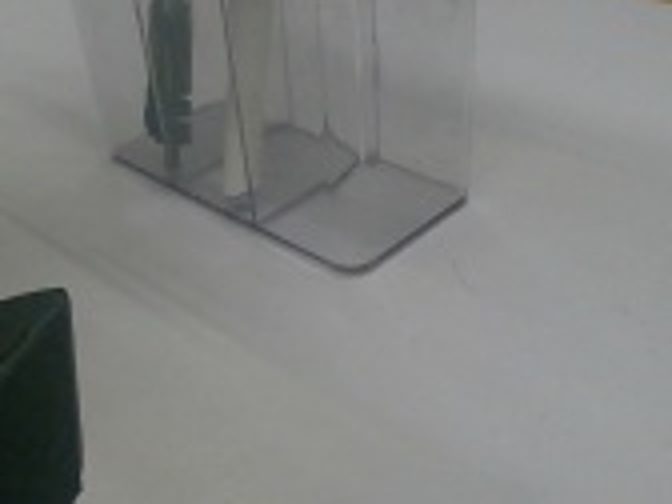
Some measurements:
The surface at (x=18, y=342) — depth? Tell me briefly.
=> About 8 cm from the camera.
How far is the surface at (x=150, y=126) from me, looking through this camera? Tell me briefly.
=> Around 29 cm.
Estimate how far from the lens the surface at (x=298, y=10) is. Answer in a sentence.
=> The depth is 21 cm.
